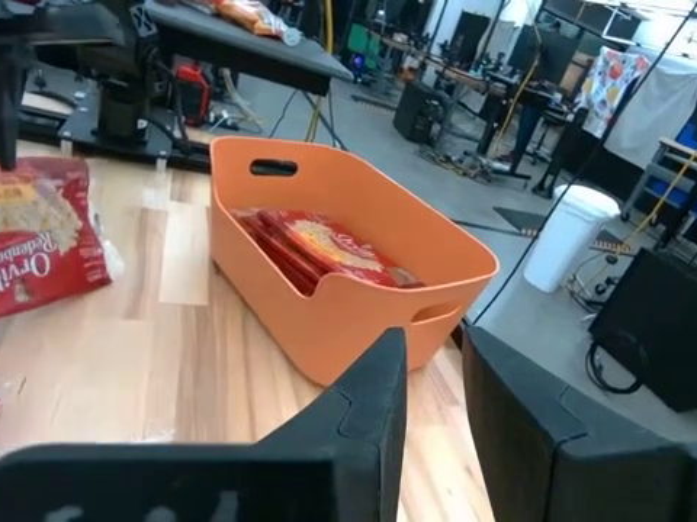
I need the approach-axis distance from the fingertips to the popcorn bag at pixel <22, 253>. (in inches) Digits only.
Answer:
8.8
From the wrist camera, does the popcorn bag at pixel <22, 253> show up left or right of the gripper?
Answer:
left
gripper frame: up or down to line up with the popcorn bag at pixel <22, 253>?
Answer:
down
